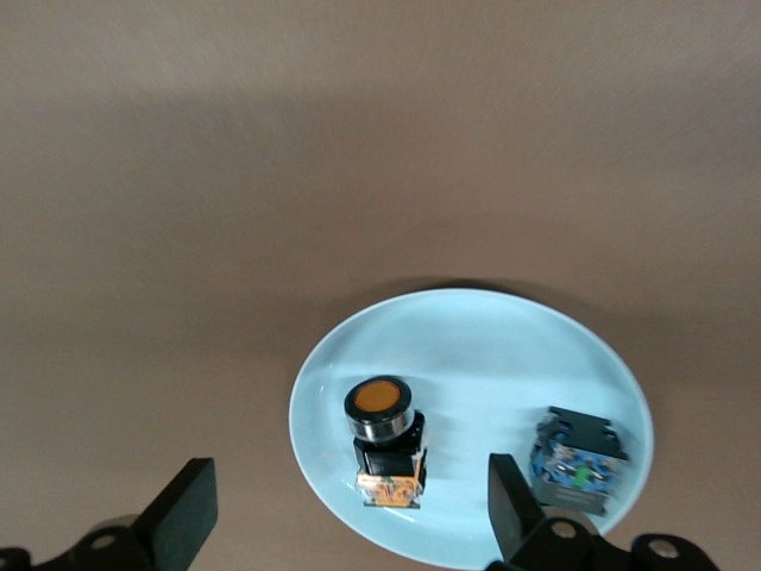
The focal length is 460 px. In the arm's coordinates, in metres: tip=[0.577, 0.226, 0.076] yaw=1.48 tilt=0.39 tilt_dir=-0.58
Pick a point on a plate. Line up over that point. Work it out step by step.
Plate: at (484, 357)
Going straight down, the gripper lands at: (394, 343)
Error right in the image ≈ 0.047 m
Error up in the image ≈ -0.005 m
Image right, in the arm's axes = (cos(yaw), sin(yaw)) = (cos(1.48), sin(1.48)) = (0.091, 0.996)
Image up, in the arm's axes = (-sin(yaw), cos(yaw)) = (-0.996, 0.091)
Move = error right × image right + error up × image up = 0.047 × (0.091, 0.996) + (-0.005) × (-0.996, 0.091) = (0.009, 0.046) m
Goal = tip + move = (0.577, 0.226) + (0.009, 0.046) = (0.586, 0.272) m
Length of the move = √(0.009² + 0.046²) = 0.047 m
Lined up to begin with (within 0.02 m)? 0.047 ≥ 0.02, so no
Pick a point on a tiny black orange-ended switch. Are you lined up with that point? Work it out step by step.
Tiny black orange-ended switch: at (387, 427)
Going straight down, the gripper lands at: (394, 343)
Error right in the image ≈ 0.002 m
Error up in the image ≈ -0.028 m
Image right, in the arm's axes = (cos(yaw), sin(yaw)) = (cos(1.48), sin(1.48)) = (0.091, 0.996)
Image up, in the arm's axes = (-sin(yaw), cos(yaw)) = (-0.996, 0.091)
Move = error right × image right + error up × image up = 0.002 × (0.091, 0.996) + (-0.028) × (-0.996, 0.091) = (0.028, -0.001) m
Goal = tip + move = (0.577, 0.226) + (0.028, -0.001) = (0.605, 0.225) m
Length of the move = √(0.028² + (-0.001)²) = 0.028 m
Lined up (within 0.02 m)? 0.028 ≥ 0.02, so no
